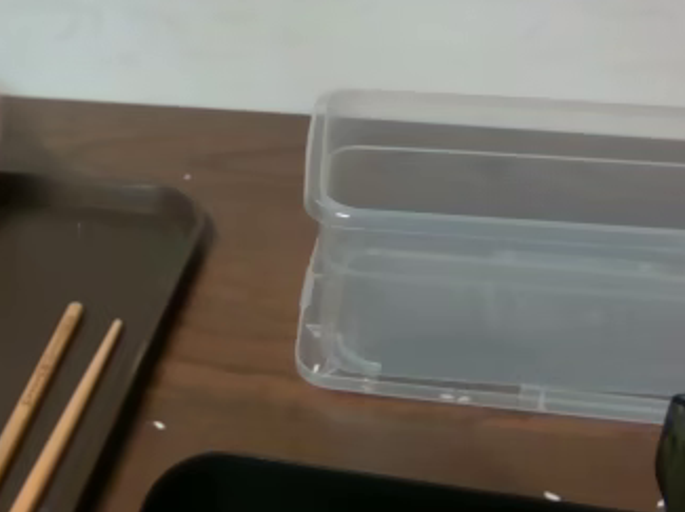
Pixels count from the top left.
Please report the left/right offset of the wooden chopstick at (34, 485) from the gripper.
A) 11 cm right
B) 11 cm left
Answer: B
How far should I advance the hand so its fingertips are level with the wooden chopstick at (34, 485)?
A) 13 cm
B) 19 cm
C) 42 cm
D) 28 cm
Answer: A
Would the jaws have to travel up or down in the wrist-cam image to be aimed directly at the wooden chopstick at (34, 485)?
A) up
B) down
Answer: B
